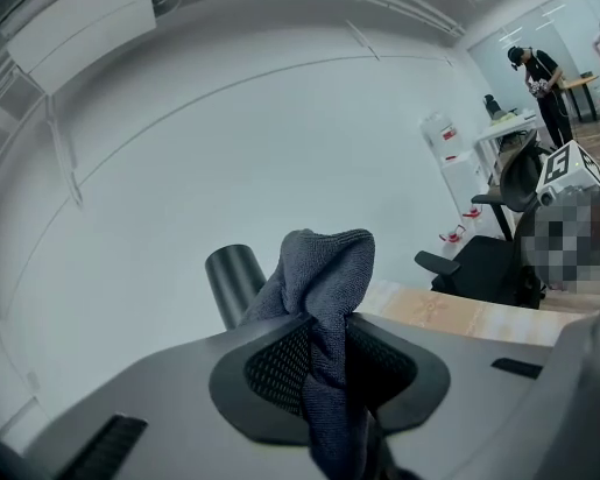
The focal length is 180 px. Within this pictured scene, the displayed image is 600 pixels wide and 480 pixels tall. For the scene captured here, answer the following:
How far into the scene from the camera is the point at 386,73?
3.788 ft

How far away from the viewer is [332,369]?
97 mm

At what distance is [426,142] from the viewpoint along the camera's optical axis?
125.4cm

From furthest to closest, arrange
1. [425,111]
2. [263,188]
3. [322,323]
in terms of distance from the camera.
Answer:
[425,111] > [263,188] > [322,323]

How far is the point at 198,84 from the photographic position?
0.81 meters

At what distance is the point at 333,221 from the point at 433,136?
1.31 metres

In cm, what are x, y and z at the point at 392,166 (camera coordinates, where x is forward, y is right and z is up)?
(113.4, 68.4, 55.6)

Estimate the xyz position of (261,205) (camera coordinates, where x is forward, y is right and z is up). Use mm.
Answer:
(919, -206, 180)

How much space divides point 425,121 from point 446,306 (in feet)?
5.49

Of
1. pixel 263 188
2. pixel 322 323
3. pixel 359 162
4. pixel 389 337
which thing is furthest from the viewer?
pixel 359 162

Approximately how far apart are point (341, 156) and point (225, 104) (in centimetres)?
80.2

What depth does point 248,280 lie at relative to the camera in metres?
0.14

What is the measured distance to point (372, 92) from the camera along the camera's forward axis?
1106mm

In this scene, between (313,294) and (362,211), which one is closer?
(313,294)

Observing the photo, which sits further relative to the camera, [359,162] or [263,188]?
[359,162]

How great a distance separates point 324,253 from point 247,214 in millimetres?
865

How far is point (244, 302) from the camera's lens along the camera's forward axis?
0.411ft

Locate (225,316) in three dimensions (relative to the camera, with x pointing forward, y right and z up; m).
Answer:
(0.128, -0.058, -0.059)

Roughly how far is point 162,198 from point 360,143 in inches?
49.63

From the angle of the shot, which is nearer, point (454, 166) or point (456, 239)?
point (456, 239)

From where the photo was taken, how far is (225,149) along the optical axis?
2.864 feet

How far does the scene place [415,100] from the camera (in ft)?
4.07

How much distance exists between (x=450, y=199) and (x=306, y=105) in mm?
1571
